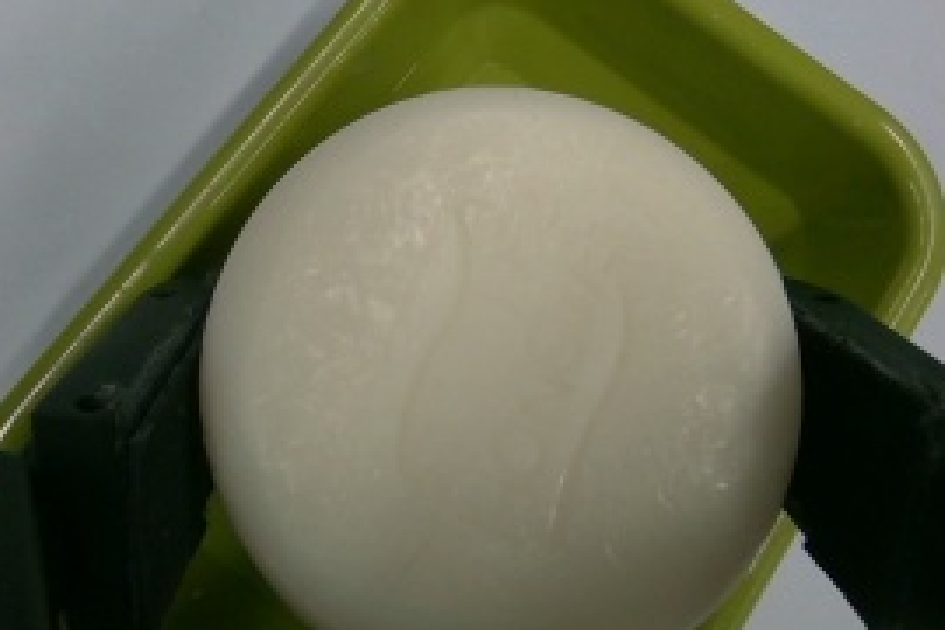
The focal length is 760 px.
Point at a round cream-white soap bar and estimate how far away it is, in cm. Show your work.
Location: (502, 365)
Endpoints: (204, 390), (796, 390)
Size in the image = 796 - 204 = 592 px
Real size ≈ 6.0 cm
Depth = focal length · real size / size in the image = 760 · 6.0 / 592 = 7.7 cm
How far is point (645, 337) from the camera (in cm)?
7.4
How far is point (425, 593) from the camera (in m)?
0.071
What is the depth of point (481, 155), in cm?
7.8
